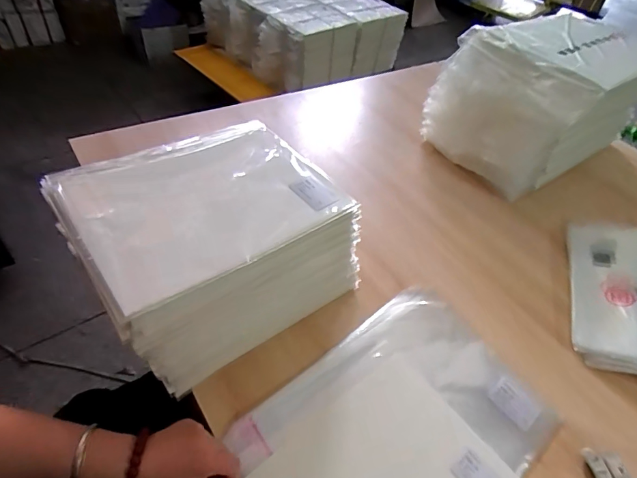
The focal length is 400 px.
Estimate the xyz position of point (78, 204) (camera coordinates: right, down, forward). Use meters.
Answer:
(-0.268, -0.039, 0.455)

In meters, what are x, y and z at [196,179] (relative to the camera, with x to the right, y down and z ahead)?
(-0.151, -0.073, 0.499)

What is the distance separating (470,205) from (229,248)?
53.2 cm

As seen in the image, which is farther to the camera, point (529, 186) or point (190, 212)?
point (529, 186)

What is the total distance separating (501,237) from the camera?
735 millimetres

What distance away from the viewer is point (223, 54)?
102.78 inches

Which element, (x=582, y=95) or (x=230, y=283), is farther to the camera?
(x=582, y=95)

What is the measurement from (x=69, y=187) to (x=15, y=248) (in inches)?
52.18

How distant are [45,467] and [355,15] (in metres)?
2.313

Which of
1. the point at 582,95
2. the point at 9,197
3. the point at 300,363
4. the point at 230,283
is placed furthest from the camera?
the point at 9,197

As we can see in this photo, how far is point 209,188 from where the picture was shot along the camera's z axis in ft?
1.612

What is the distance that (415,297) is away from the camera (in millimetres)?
618

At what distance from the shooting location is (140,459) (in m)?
0.394

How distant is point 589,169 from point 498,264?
42.5 cm

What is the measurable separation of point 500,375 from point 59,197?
597 mm

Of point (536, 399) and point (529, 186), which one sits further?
point (529, 186)

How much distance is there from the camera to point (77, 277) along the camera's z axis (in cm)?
154.6

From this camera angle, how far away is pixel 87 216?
0.445 meters

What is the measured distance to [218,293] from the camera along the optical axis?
1.408 ft

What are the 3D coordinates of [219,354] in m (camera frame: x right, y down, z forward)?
(-0.123, 0.144, 0.502)

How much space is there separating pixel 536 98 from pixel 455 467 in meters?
0.639

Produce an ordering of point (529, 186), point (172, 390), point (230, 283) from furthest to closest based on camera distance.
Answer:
point (529, 186), point (172, 390), point (230, 283)

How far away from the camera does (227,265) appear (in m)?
0.422
